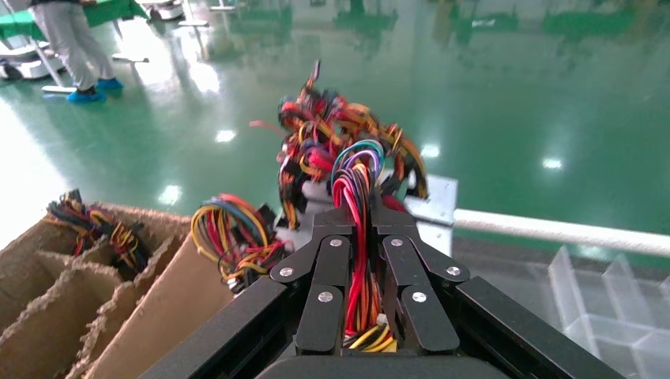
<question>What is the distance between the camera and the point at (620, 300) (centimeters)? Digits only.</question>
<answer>47.8</answer>
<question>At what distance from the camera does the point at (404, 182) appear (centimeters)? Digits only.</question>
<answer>43.9</answer>
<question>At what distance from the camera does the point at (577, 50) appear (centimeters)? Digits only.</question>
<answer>380.2</answer>
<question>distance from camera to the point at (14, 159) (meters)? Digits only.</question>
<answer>2.551</answer>
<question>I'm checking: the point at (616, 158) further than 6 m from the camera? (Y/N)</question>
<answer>N.</answer>
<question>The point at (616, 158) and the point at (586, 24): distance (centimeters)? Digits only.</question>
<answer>298.4</answer>
